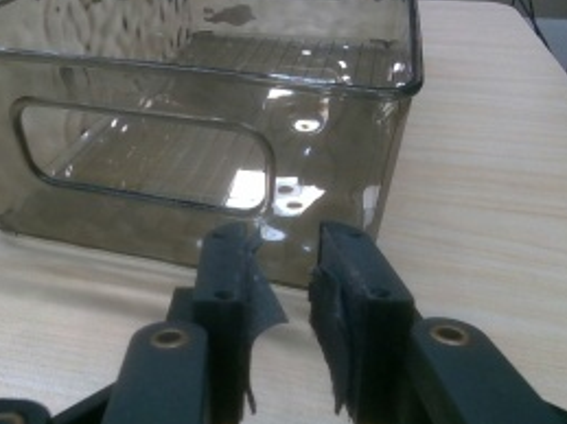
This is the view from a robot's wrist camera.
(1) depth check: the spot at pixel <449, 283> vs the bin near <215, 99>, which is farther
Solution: the spot at pixel <449, 283>
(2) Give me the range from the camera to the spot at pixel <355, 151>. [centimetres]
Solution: ~12.2 centimetres
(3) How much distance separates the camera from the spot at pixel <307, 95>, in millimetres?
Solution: ~113 millimetres
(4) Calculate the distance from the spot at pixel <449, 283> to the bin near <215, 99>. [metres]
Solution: ~0.105 metres
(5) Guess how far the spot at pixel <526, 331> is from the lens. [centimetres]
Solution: ~15.6 centimetres
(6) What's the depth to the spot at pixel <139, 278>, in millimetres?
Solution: ~162 millimetres
